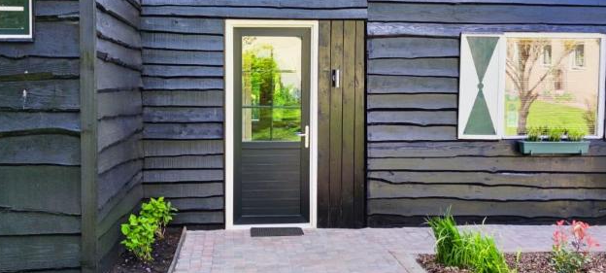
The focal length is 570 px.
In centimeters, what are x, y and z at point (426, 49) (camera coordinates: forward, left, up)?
(512, -112, 79)

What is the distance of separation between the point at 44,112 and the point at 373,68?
2.84 m

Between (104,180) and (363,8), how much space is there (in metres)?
2.72

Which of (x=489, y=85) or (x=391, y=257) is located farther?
(x=489, y=85)

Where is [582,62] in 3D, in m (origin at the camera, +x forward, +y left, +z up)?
(5.28, -2.61, 0.69)

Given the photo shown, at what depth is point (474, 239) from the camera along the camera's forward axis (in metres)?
3.88

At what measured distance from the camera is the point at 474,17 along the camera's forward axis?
16.8ft

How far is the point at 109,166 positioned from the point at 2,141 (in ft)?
2.12

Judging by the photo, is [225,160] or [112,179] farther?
[225,160]

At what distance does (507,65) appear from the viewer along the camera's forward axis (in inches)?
204

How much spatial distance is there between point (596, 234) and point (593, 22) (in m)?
1.92

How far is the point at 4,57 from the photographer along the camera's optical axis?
10.7 ft

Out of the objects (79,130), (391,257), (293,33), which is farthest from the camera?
(293,33)

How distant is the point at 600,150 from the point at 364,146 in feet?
7.33

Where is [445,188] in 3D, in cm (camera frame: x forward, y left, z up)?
(527, -131, -48)

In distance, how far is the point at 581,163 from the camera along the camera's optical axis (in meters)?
5.33

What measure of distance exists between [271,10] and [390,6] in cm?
108

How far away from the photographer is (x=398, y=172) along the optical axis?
522 cm

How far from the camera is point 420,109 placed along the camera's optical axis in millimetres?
5176

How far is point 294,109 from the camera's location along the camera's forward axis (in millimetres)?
5213

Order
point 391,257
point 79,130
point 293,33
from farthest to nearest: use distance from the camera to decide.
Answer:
point 293,33 → point 391,257 → point 79,130

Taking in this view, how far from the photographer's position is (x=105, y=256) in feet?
12.0

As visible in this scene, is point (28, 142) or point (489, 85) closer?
point (28, 142)
